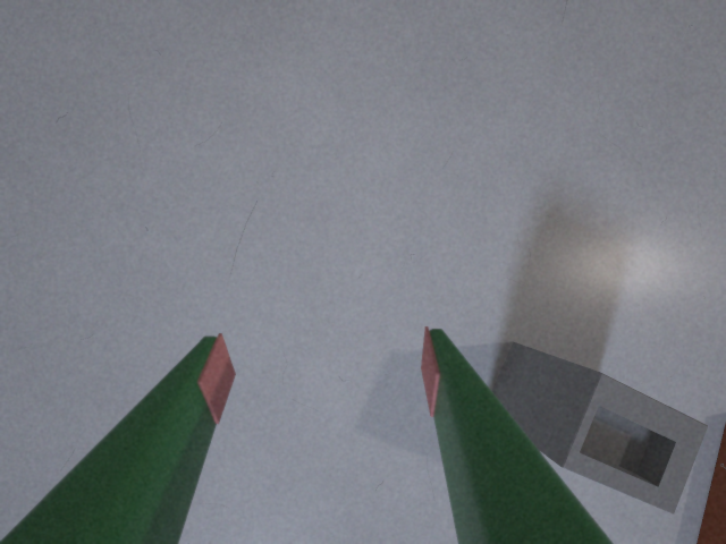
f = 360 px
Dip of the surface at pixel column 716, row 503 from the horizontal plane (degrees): 90
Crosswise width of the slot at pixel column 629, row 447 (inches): 1.0
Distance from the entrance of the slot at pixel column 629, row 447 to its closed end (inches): 0.5
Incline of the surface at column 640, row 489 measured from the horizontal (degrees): 0
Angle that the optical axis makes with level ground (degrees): 79
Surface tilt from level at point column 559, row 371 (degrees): 90
